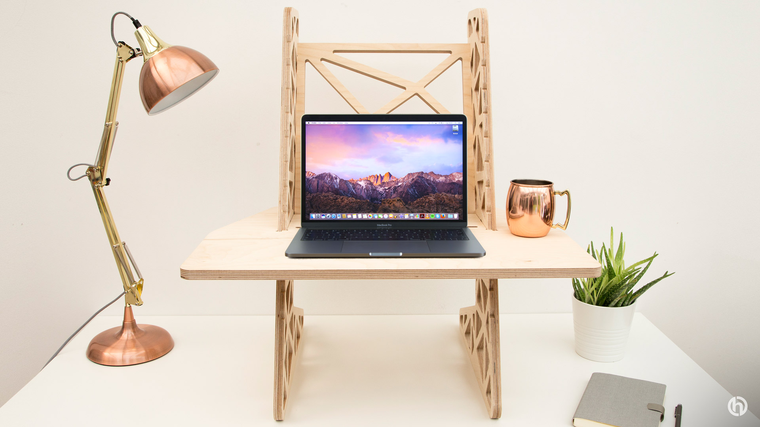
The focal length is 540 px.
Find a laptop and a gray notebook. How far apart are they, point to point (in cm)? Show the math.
Laptop: pixel (384, 187), depth ≈ 92.4 cm
Gray notebook: pixel (620, 403), depth ≈ 89.9 cm
Offset in the image plane ≈ 53.6 cm
Depth offset = 92.4 − 89.9 = 2.5 cm
Straight-line distance = √(offset in the image plane² + depth offset²) = √(53.6² + 2.5²) = 53.7 cm
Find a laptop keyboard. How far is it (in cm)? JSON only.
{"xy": [384, 235], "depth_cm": 87.7}
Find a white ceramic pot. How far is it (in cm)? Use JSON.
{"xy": [601, 330], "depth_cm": 106.1}
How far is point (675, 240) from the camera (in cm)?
127.3
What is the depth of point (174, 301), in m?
1.293
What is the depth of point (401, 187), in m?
0.922
